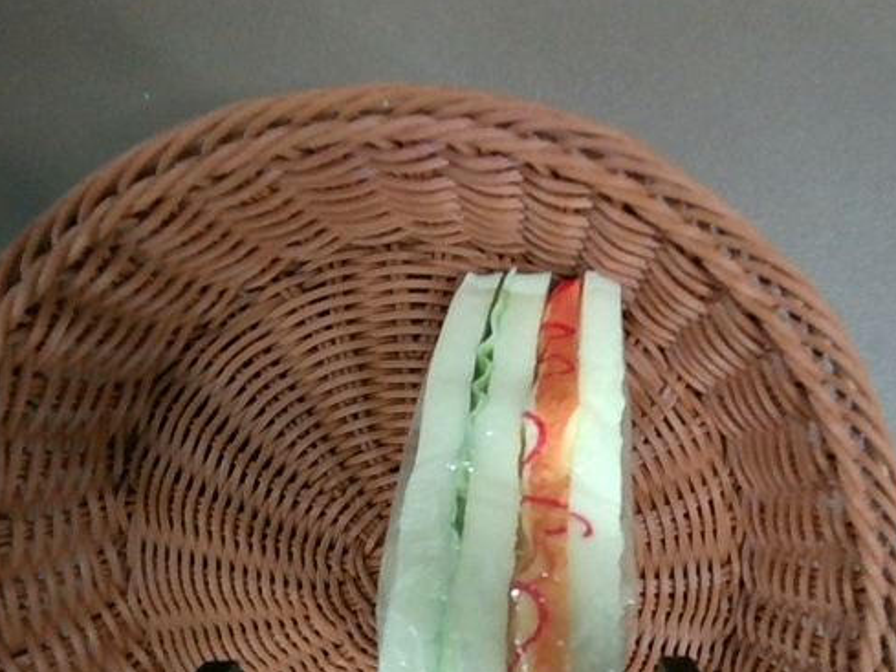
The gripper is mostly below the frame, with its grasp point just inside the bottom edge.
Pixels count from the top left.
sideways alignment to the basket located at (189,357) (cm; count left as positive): 10.3
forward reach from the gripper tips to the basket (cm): 8.1
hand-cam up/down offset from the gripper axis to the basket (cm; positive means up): 6.7
